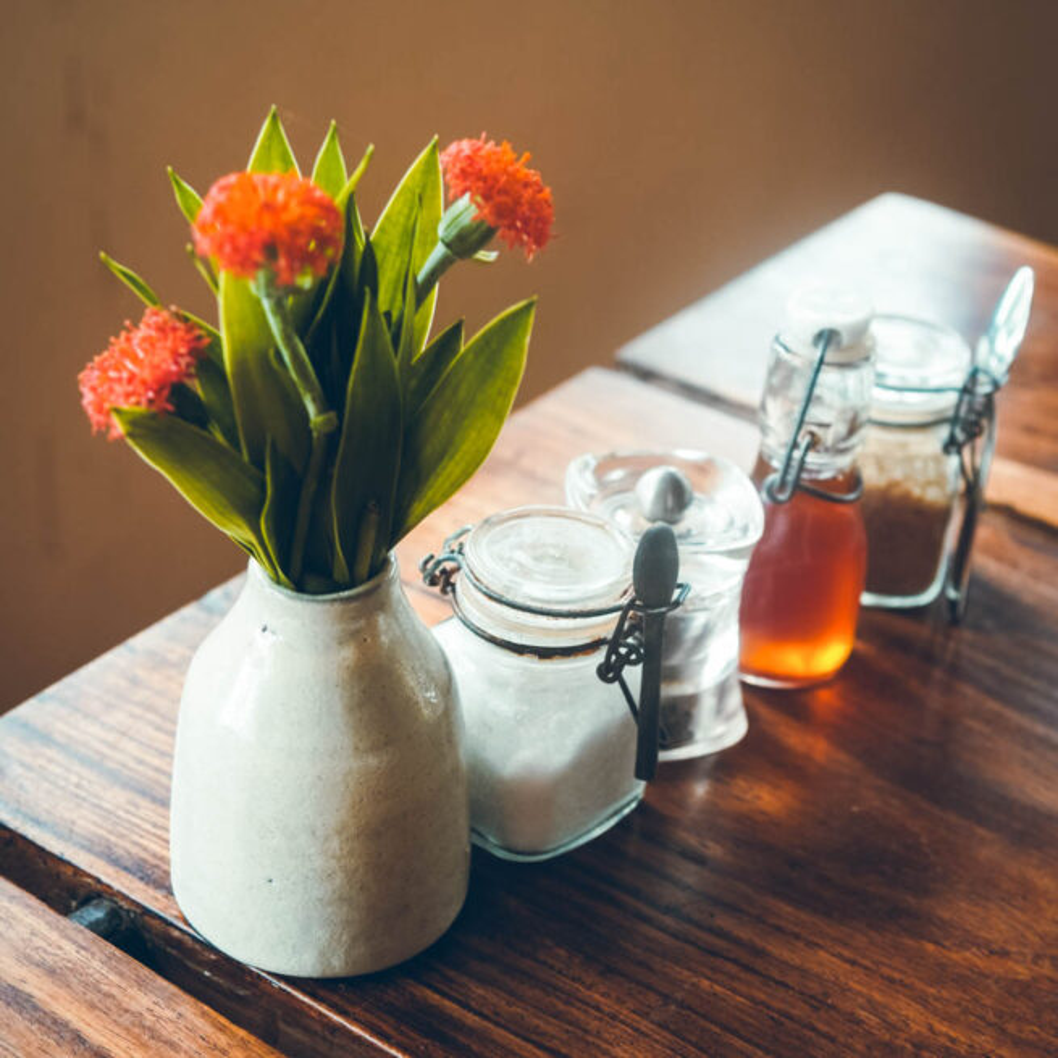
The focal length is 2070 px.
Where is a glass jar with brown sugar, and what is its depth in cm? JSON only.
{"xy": [911, 461], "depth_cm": 100.9}
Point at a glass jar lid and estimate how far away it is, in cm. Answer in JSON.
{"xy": [698, 511], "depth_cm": 89.8}
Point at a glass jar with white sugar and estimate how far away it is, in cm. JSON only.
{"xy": [541, 679], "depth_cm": 82.7}
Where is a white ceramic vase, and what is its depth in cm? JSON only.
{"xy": [320, 782], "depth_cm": 75.3}
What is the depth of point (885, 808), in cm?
91.1
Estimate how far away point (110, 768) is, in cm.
89.2
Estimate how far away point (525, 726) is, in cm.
83.5
